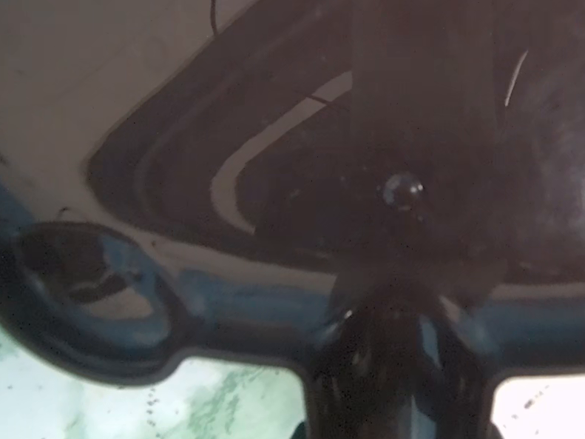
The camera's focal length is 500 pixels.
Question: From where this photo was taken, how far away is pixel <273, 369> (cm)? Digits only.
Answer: 12.0

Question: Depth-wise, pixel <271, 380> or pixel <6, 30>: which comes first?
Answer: pixel <6, 30>

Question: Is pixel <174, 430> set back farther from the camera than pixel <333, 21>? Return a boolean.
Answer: True

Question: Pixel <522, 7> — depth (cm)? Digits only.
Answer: 6.6

